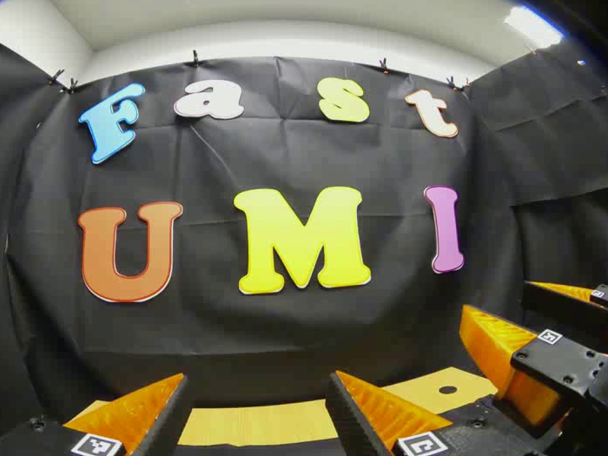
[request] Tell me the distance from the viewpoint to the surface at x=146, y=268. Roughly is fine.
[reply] ~62 cm
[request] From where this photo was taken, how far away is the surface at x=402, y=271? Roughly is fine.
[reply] ~76 cm
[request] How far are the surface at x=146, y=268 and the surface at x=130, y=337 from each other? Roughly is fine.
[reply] ~22 cm
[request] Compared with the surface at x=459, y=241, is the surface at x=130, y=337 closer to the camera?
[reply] yep
